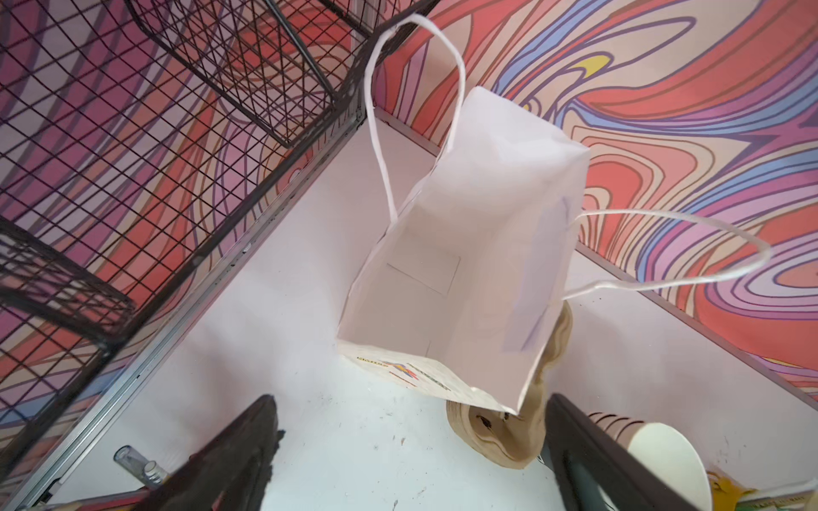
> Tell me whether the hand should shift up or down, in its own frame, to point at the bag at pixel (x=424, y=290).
Down
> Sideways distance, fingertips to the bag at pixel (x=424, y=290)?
Right by 2.3 cm
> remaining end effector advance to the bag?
About 31.4 cm
